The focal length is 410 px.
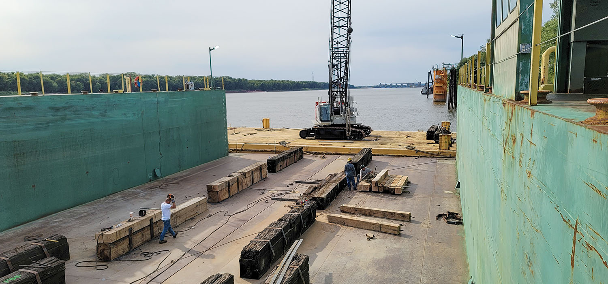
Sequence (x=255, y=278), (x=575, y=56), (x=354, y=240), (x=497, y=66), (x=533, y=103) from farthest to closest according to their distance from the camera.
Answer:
(x=354, y=240), (x=255, y=278), (x=575, y=56), (x=497, y=66), (x=533, y=103)

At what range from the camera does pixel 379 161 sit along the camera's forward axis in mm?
23609

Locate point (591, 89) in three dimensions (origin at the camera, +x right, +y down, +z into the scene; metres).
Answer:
(4.77, -0.87, 6.80)

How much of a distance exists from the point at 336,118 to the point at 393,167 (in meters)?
10.3

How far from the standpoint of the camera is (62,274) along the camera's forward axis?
9.16 metres

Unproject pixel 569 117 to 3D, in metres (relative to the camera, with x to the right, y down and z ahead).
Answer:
(1.68, -0.15, 2.60)

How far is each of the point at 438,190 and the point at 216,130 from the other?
13.7 meters

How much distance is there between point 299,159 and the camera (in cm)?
2395

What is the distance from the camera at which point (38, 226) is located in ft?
45.1

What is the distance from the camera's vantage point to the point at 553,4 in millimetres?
29719

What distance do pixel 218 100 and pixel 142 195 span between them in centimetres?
928

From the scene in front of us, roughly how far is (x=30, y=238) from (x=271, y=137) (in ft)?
66.2

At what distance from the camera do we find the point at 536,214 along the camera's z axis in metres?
2.83

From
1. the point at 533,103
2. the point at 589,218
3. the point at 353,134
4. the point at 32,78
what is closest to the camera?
the point at 589,218

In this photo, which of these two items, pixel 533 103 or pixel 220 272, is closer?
pixel 533 103

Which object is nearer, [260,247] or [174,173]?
[260,247]

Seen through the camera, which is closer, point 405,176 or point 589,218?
point 589,218

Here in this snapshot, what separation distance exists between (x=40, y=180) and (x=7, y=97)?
307 cm

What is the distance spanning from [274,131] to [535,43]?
107 ft

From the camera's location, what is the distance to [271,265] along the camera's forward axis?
10273 mm

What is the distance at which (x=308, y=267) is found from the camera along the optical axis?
927 cm

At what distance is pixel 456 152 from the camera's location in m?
21.1

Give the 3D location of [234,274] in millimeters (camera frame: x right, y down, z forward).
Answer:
(-1704, 3231, 9984)
